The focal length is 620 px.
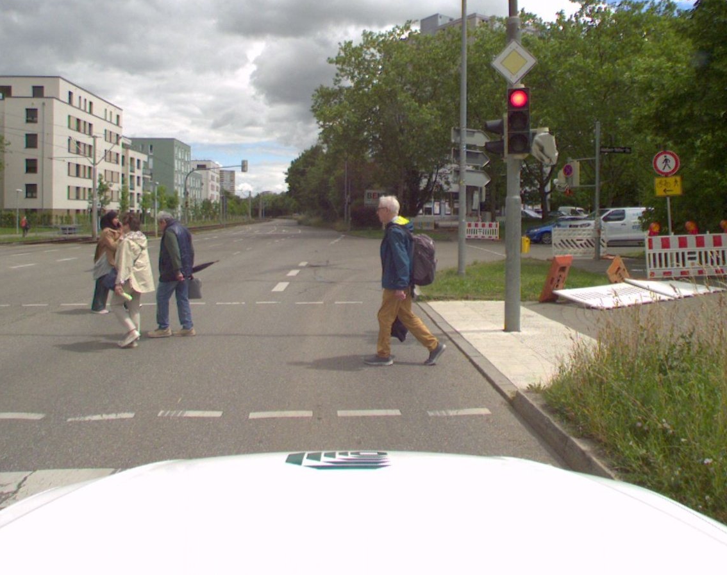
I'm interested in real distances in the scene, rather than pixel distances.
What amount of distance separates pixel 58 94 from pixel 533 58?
74.7 m

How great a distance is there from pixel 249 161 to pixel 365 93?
14609 mm

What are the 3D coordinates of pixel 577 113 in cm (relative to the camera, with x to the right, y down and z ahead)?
(1296, -1057, 3794)

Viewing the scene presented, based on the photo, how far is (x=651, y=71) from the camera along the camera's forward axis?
19.1m

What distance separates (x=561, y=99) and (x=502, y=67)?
28.7 meters

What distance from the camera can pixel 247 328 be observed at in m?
8.51

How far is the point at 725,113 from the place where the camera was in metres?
18.3

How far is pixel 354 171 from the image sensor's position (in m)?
58.2

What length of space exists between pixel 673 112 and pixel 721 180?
3966 mm

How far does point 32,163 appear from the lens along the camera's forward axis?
224 feet

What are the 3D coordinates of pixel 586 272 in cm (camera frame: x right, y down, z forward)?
(539, -41, 1564)

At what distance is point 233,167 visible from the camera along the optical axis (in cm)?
5158

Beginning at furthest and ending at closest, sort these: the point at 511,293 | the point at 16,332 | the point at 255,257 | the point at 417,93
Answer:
the point at 417,93 > the point at 255,257 > the point at 511,293 > the point at 16,332

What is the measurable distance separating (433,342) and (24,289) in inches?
410

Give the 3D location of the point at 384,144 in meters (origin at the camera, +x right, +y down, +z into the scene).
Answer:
(1.41, -10.78, 46.53)

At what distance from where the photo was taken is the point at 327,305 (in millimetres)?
10682

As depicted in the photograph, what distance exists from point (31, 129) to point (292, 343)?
73.1m

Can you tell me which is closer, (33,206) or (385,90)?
(385,90)

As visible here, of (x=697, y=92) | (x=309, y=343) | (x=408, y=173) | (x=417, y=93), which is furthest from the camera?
(x=408, y=173)

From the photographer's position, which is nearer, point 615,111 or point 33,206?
point 615,111

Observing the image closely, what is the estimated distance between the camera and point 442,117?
43.0 metres

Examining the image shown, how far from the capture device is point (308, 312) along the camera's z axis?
9961 millimetres

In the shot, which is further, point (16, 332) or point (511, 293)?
point (511, 293)
